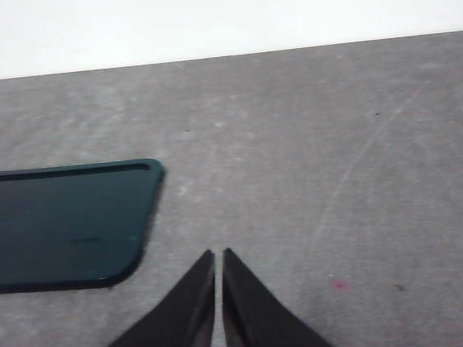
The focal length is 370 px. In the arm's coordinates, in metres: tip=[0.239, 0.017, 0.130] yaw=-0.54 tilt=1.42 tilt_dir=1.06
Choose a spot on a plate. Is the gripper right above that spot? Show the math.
Plate: pixel (45, 227)
Spot straight below the gripper: below the picture
Offset right in the picture ≈ -0.169 m
Offset up in the picture ≈ 0.168 m
Picture right, in the arm's axes = (cos(yaw), sin(yaw)) = (cos(-0.54), sin(-0.54)) = (0.858, -0.514)
Picture up, in the arm's axes = (-sin(yaw), cos(yaw)) = (0.514, 0.858)
Move = offset right × picture right + offset up × picture up = -0.169 × (0.858, -0.514) + 0.168 × (0.514, 0.858) = (-0.059, 0.231) m
Target = tip + move = (0.239, 0.017) + (-0.059, 0.231) = (0.180, 0.248) m
Distance to move = √((-0.059)² + 0.231²) = 0.238 m
Lined up (within 0.02 m)? 0.238 ≥ 0.02, so no
